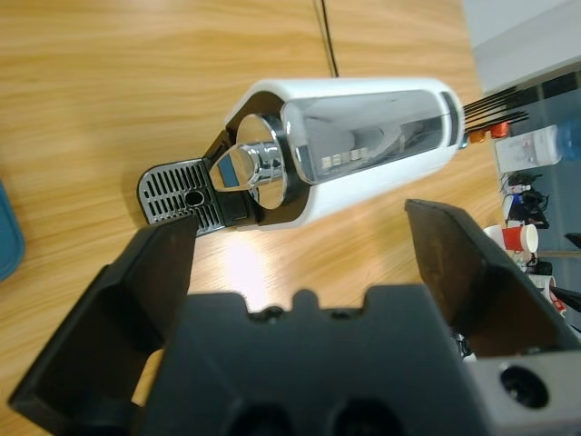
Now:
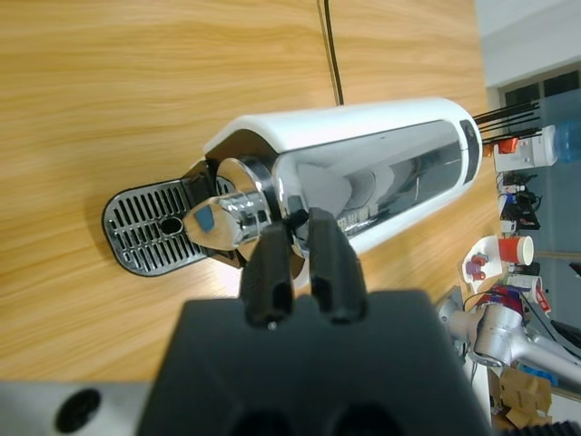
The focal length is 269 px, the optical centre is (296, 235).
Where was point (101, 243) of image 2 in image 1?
[134, 213]
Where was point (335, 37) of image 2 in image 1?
[334, 42]
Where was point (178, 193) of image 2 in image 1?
[200, 171]
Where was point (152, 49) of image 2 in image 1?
[177, 51]
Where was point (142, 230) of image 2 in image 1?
[170, 200]
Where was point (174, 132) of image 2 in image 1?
[195, 120]
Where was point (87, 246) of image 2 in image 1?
[123, 215]
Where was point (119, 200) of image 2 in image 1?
[151, 173]
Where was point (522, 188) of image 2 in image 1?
[528, 187]
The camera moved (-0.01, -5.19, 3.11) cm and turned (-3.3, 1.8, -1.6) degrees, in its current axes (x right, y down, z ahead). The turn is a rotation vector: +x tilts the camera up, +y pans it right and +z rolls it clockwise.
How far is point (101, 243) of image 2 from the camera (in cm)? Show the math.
Match in image 1: (134, 213)
Lens distortion: small
Corrected for the turn = (134, 213) rotated by (3.3, -1.8, 1.6) degrees = (122, 192)
Shift in y = 192 - 243 = -51 px
Pixels from centre = 192 - 235 = -43 px
Depth = (focal length * move down - pixels from centre * move ahead) / shift = (269 * (-5.19) - (-43) * 3.11) / (-51) = (-1396.11 - (-133.73)) / (-51) = -1262.38 / (-51) = 24.8 cm
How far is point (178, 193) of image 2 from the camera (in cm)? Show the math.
Match in image 1: (200, 171)
Lens distortion: small
Corrected for the turn = (200, 171) rotated by (3.3, -1.8, 1.6) degrees = (191, 151)
Shift in y = 151 - 193 = -42 px
Pixels from centre = 151 - 235 = -84 px
Depth = (focal length * move down - pixels from centre * move ahead) / shift = (269 * (-5.19) - (-84) * 3.11) / (-42) = (-1396.11 - (-261.24)) / (-42) = -1134.87 / (-42) = 27.0 cm
